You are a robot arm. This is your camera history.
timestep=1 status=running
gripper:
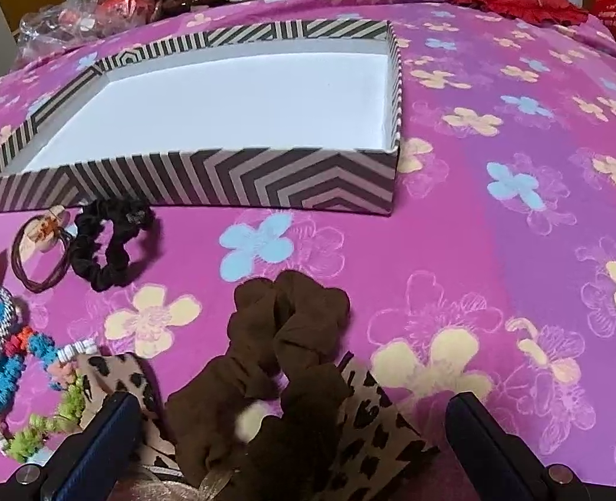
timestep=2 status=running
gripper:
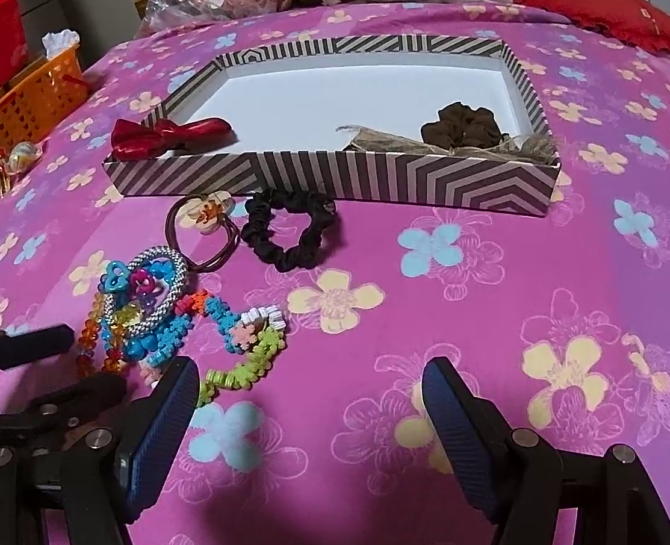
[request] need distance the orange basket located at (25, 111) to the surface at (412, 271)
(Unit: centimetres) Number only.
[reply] 67.5
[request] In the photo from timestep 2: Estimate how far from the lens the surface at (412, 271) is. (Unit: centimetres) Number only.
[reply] 18.8
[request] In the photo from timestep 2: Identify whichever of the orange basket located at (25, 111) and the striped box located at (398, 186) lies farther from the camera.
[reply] orange basket
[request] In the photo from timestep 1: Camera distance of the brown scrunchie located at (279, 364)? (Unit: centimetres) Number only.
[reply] 11.6
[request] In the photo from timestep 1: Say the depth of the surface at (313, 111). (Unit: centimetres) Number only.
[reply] 24.2
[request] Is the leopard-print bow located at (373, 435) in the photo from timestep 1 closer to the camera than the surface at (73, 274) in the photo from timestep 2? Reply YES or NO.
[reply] YES
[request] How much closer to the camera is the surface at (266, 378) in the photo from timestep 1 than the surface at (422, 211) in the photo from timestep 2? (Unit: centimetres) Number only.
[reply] 10.4
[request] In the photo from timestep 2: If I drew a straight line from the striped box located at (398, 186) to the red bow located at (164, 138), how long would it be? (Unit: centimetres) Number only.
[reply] 19.3
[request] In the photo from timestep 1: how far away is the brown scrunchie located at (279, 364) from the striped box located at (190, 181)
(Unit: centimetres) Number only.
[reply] 10.4
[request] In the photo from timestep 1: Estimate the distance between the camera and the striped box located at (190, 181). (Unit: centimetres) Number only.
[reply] 17.2
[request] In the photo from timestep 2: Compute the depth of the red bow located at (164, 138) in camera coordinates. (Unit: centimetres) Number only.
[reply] 26.5
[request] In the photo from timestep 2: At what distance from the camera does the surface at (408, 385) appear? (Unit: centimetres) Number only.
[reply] 15.1
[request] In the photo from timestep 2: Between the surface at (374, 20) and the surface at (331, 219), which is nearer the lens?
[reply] surface at (331, 219)
